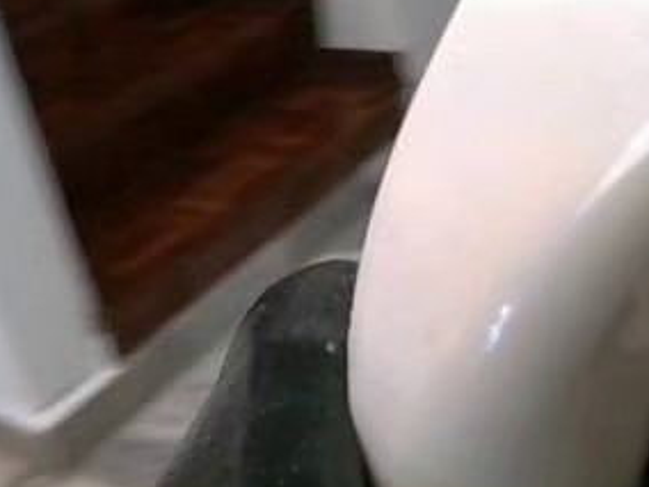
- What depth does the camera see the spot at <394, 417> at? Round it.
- 0.06 metres.
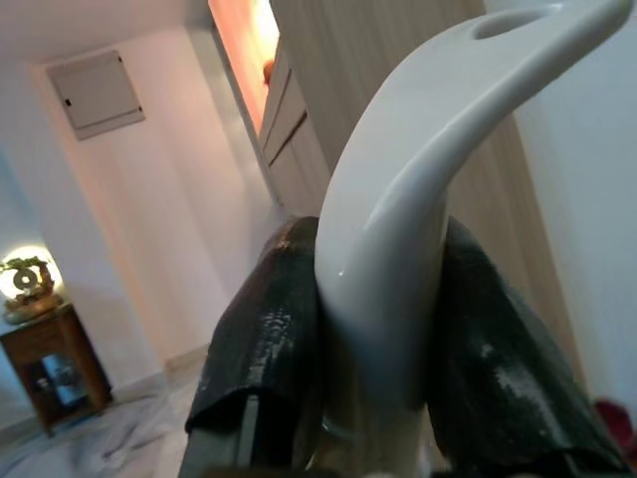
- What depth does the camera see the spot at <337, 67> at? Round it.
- 0.81 metres.
